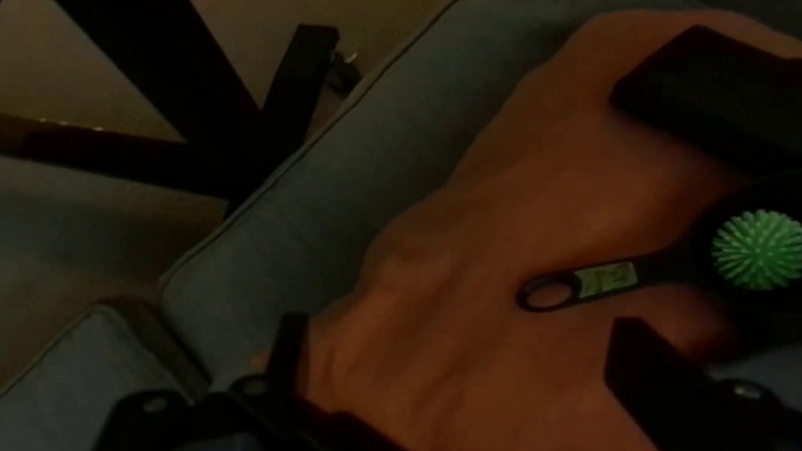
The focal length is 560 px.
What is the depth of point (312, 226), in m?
0.517
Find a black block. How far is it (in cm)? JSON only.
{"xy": [726, 97], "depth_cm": 28.2}
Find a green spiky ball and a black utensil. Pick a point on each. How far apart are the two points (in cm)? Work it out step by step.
Green spiky ball: at (762, 249), depth ≈ 25.0 cm
Black utensil: at (684, 260), depth ≈ 25.9 cm
Offset across the image ≈ 3.0 cm
Depth offset = 25.9 - 25.0 = 0.9 cm
Distance = √(offset across the image² + depth offset²) = √(3.0² + 0.9²) = 3.1 cm
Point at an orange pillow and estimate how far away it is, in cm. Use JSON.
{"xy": [468, 249], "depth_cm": 32.3}
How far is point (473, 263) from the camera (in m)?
0.318
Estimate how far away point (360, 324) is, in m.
0.344
